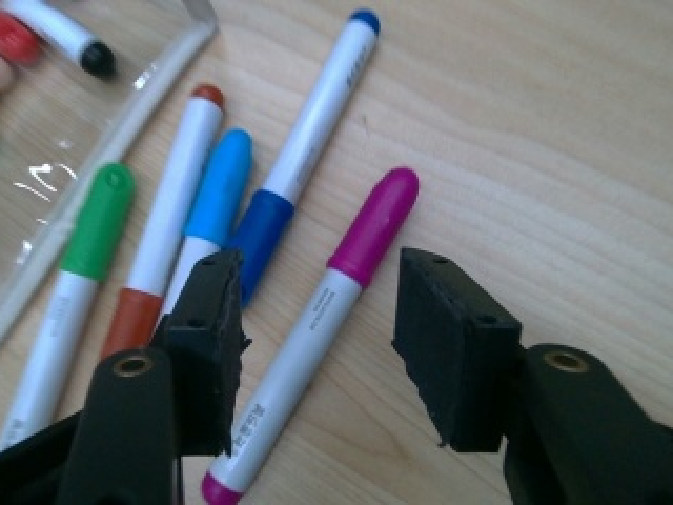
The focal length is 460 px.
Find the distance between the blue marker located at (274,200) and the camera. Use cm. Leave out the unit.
17.0
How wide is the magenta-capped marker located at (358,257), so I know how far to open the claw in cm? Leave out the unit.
1.4
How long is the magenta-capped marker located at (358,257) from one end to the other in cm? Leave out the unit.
4.5
